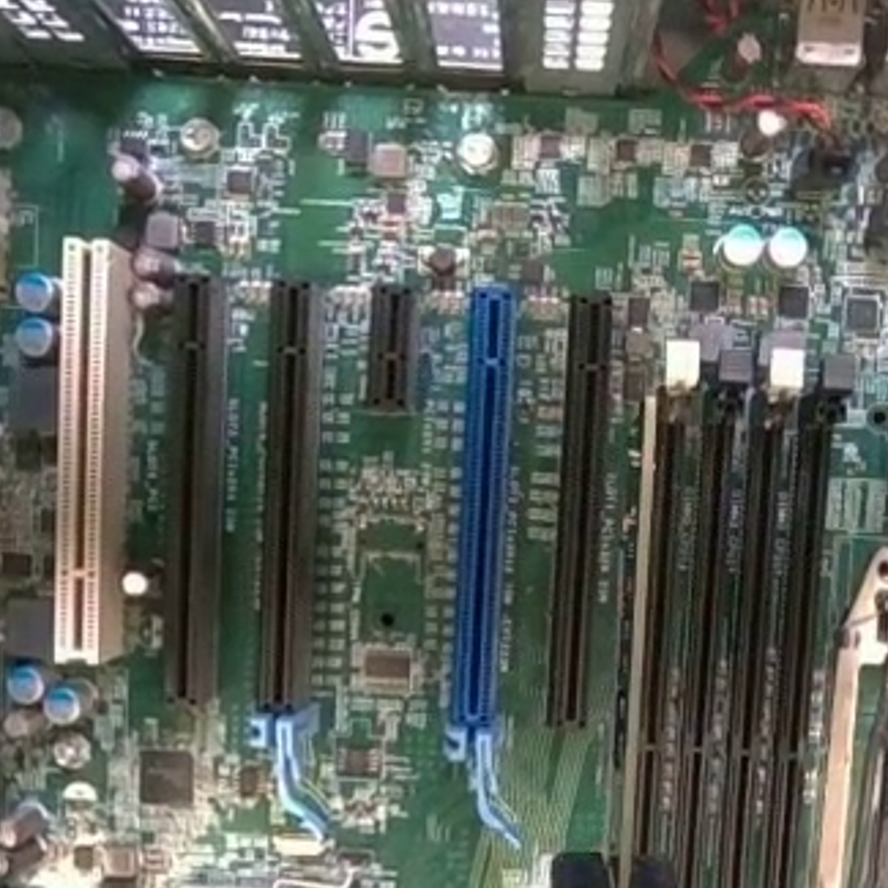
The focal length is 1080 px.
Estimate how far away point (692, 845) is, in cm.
23.2
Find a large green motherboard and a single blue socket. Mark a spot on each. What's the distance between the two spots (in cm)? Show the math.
Large green motherboard: at (392, 553), depth: about 22.9 cm
Single blue socket: at (484, 509), depth: about 21.7 cm
Difference in the image plane: about 2.2 cm
Depth difference = 22.9 - 21.7 = 1.2 cm
Total distance = sqrt(difference in the image plane^2 + depth difference^2) = sqrt(2.2^2 + 1.2^2) = 2.5 cm
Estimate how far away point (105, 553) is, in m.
0.216
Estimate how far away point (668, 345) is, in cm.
20.8
